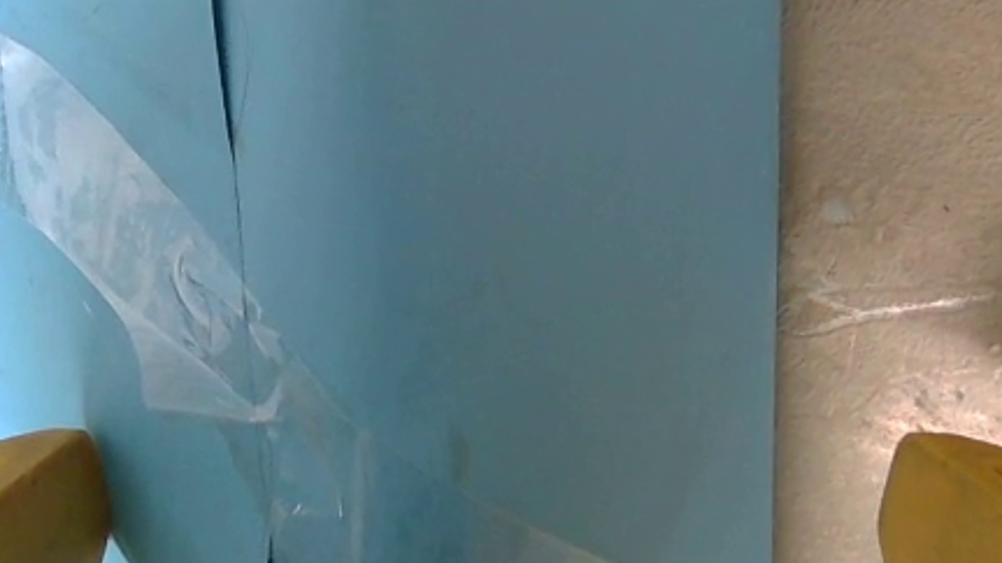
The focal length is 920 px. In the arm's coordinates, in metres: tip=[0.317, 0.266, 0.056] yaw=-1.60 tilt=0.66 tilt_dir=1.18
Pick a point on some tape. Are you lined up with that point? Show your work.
Tape: pixel (215, 336)
Spot straight below the gripper: (494, 476)
Gap right in the picture ≈ -0.019 m
Gap up in the picture ≈ 0.018 m
Picture right, in the arm's axes = (cos(yaw), sin(yaw)) = (cos(-1.60), sin(-1.60)) = (-0.029, -1.000)
Picture up, in the arm's axes = (-sin(yaw), cos(yaw)) = (1.000, -0.029)
Move = gap right × picture right + gap up × picture up = -0.019 × (-0.029, -1.000) + 0.018 × (1.000, -0.029) = (0.019, 0.018) m
New position = tip + move = (0.317, 0.266) + (0.019, 0.018) = (0.336, 0.284) m
Distance to move = √(0.019² + 0.018²) = 0.026 m
Lined up (within 0.02 m)? 0.026 ≥ 0.02, so no
